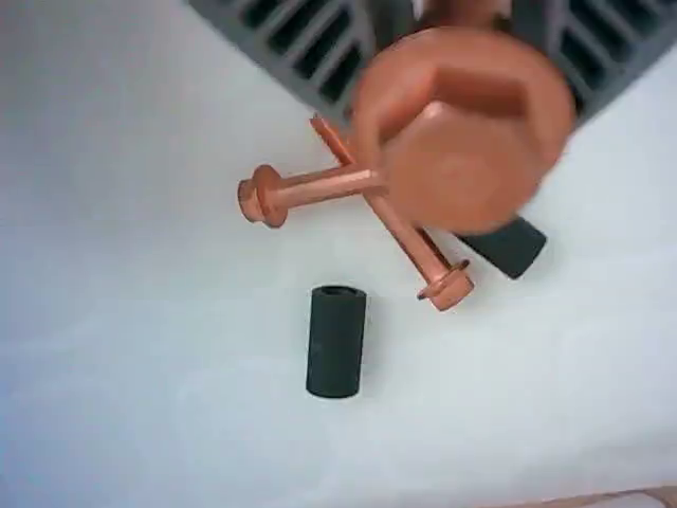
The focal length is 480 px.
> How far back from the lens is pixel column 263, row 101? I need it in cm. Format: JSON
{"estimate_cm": 36.4}
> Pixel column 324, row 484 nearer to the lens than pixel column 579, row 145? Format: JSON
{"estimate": true}
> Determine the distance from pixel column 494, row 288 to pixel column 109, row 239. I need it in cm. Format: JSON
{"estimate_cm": 27.8}
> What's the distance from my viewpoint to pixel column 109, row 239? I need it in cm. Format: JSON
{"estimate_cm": 34.5}
